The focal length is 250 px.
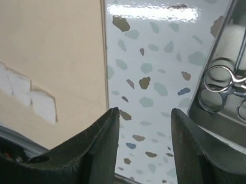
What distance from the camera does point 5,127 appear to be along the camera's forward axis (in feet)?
1.91

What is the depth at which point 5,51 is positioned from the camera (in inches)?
15.32

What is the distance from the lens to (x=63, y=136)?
44.6 centimetres

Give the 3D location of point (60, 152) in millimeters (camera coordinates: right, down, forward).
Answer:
(-21, 20, 85)

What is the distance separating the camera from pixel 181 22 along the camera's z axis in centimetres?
21.0

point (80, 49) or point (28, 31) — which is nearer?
point (80, 49)

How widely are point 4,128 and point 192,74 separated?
0.52m

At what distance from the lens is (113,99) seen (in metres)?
0.32

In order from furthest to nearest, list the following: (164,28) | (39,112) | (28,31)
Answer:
1. (39,112)
2. (28,31)
3. (164,28)

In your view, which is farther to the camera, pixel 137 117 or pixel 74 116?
pixel 74 116

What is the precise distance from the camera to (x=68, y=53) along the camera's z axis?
0.31 m

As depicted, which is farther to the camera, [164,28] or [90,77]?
[90,77]

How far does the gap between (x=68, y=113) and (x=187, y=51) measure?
23.5 centimetres

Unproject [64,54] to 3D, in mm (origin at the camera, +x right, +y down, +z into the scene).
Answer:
(-74, -48, 317)

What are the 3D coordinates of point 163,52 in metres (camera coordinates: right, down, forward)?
(0.040, -0.039, 0.237)

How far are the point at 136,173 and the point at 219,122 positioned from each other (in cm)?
19.9

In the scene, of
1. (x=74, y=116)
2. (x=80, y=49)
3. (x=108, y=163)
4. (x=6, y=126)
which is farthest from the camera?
(x=6, y=126)

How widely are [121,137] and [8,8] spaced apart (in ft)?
0.75

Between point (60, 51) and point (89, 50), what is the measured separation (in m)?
0.05

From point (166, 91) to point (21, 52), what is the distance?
0.23 m

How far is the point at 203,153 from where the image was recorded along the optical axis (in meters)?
0.08

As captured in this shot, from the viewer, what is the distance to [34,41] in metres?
0.34

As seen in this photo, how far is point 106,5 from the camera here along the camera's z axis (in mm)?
243
